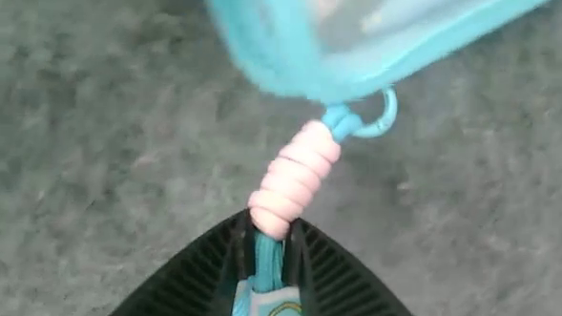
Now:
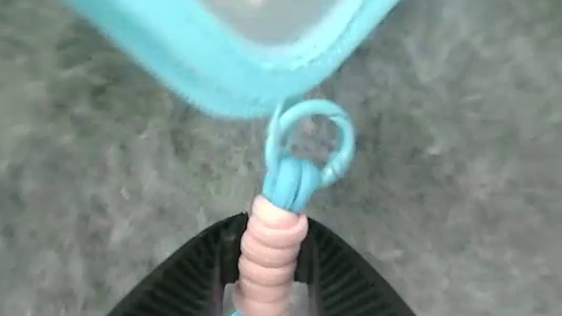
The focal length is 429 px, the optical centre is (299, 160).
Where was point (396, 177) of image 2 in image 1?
[373, 193]
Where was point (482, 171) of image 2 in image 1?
[433, 211]
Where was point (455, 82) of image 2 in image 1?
[443, 142]
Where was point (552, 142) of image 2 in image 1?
[487, 210]
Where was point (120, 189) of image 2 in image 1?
[163, 120]
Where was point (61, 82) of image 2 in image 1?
[153, 17]
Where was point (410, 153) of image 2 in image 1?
[391, 179]
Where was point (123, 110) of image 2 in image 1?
[193, 60]
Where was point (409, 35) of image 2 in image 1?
[427, 97]
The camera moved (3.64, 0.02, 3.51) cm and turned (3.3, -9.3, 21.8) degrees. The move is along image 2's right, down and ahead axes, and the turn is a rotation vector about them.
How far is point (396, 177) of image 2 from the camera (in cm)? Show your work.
Same point in image 1: (373, 193)
Lens distortion: small
With the camera's turn undone = (373, 193) rotated by (-3.3, 9.3, -21.8) degrees = (458, 175)
Disparity in x = 458 - 396 = 62 px
Pixels from centre = 458 - 299 = 159 px
Depth = (focal length · move right - pixels from centre · move ahead) / disparity = (429 · 3.64 - 159 · 3.51) / 62 = (1561.56 - 558.09) / 62 = 1003.47 / 62 = 16.2 cm
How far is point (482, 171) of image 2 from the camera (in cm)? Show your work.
Same point in image 1: (433, 211)
Lens distortion: small
With the camera's turn undone = (433, 211) rotated by (-3.3, 9.3, -21.8) degrees = (529, 169)
Disparity in x = 529 - 482 = 47 px
Pixels from centre = 529 - 299 = 230 px
Depth = (focal length · move right - pixels from centre · move ahead) / disparity = (429 · 3.64 - 230 · 3.51) / 47 = (1561.56 - 807.3) / 47 = 754.26 / 47 = 16.0 cm
